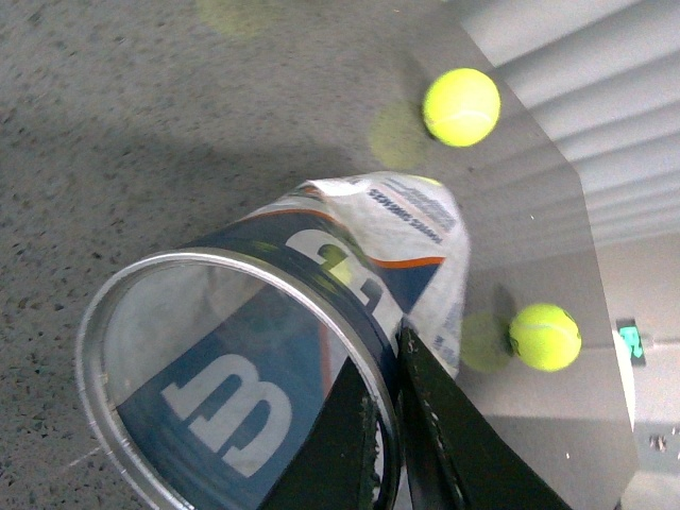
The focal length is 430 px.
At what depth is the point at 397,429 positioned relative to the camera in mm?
81

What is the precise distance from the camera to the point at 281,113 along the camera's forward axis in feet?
0.82

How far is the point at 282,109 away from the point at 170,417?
188mm

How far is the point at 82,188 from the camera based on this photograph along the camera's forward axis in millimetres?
154

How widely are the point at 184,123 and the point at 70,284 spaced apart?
89 mm

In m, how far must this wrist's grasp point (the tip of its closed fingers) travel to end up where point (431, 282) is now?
0.06

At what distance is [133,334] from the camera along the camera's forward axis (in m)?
0.12

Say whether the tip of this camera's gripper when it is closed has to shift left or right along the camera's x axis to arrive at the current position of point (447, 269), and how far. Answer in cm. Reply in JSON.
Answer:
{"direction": "right", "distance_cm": 3.4}

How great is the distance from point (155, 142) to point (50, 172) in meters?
0.04

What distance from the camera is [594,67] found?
609 millimetres

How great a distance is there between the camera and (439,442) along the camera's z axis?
6.6 cm

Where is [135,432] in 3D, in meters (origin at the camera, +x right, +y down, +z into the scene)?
(-0.057, 0.048, 0.118)

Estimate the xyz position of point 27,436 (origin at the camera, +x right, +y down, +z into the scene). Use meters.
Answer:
(-0.093, 0.052, 0.125)

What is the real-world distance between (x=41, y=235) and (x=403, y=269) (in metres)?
0.12

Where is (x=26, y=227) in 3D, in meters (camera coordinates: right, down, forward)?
(-0.103, -0.011, 0.138)

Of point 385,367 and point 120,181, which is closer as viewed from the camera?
point 385,367

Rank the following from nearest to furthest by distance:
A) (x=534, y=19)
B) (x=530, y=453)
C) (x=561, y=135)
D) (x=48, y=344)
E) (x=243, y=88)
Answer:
(x=48, y=344) < (x=243, y=88) < (x=530, y=453) < (x=534, y=19) < (x=561, y=135)

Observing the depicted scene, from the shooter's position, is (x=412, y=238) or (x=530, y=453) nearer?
(x=412, y=238)

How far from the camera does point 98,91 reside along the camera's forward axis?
0.544 ft

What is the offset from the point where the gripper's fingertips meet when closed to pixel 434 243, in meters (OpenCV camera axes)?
(0.029, -0.028, 0.067)

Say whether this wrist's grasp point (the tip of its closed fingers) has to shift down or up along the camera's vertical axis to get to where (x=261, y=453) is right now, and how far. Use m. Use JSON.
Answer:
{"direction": "down", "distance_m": 0.032}

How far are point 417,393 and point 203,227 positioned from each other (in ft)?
0.46

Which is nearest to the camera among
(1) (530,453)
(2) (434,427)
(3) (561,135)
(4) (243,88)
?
(2) (434,427)

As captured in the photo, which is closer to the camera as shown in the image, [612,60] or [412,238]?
[412,238]

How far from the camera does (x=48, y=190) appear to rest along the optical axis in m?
0.15

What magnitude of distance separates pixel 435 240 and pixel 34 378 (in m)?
0.14

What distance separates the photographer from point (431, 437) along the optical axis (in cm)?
6.7
